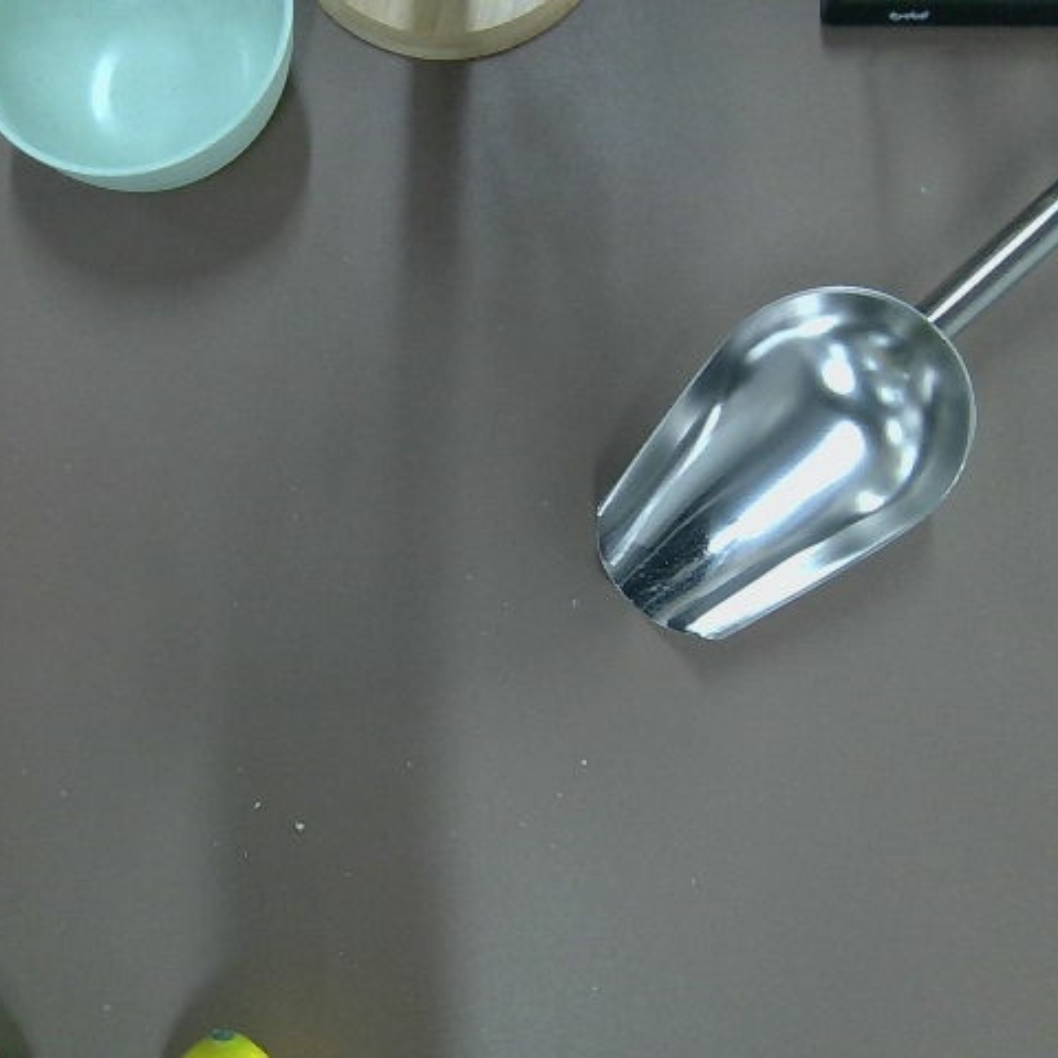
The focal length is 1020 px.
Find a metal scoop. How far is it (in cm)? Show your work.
Location: (816, 439)
Opposite edges: (824, 287), (951, 486)
Apparent span = sqrt((951 - 824)^2 + (486 - 287)^2) = 236 px
Real span ≈ 8.6 cm
Depth = focal length * real span / apparent span = 1020 * 8.6 / 236 = 37.2 cm
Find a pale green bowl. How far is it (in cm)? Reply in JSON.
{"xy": [126, 93], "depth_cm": 44.6}
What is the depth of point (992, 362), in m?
0.413
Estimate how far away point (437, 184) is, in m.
0.441
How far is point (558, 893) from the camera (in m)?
0.402
